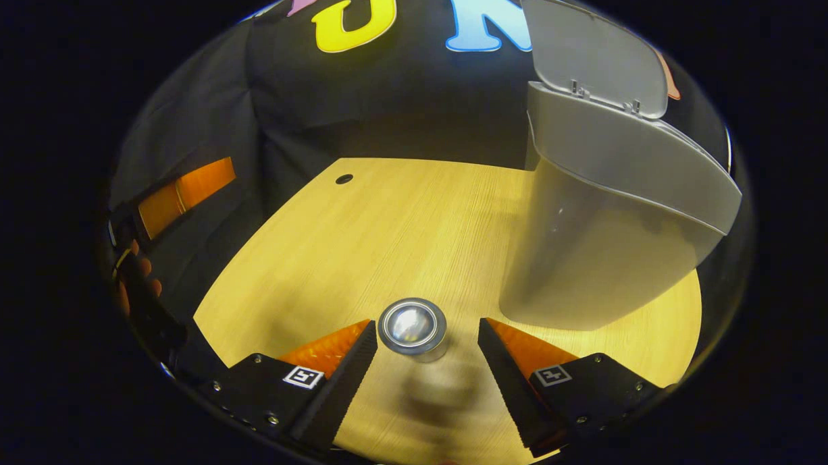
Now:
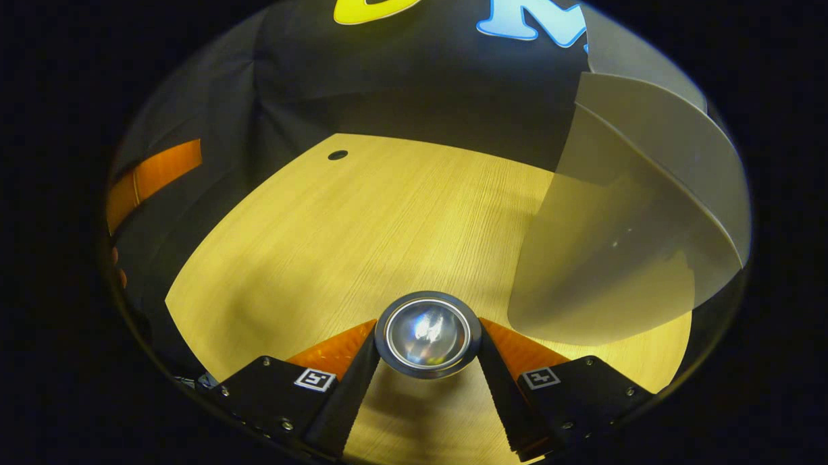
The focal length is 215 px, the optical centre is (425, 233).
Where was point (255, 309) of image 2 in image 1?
[281, 317]
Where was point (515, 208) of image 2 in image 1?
[504, 212]
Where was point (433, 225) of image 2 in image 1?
[431, 234]
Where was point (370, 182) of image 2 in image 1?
[374, 201]
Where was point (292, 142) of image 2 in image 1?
[300, 169]
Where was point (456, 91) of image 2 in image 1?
[439, 110]
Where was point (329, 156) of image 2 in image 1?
[336, 181]
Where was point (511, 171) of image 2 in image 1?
[501, 178]
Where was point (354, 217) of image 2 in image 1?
[362, 233]
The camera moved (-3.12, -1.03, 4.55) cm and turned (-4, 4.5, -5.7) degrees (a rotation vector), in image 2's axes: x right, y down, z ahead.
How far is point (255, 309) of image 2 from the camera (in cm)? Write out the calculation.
Same point in image 1: (281, 317)
Lens distortion: too large to triangulate
Depth by eye ≈ 22.6 cm
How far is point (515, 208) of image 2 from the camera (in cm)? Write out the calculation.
Same point in image 1: (504, 212)
Lens distortion: small
Without the rotation = (504, 212) rotated by (4, -4.5, 5.7) degrees = (488, 204)
Shift in x = 488 − 515 = -27 px
Pixels from centre = 488 − 425 = 63 px
Depth = (focal length × move right − pixels from centre × move ahead) ÷ shift = (215 × (-3.12) − 63 × 4.55) ÷ (-27) = (-670.8 − 286.65) ÷ (-27) = -957.45 ÷ (-27) = 35.5 cm
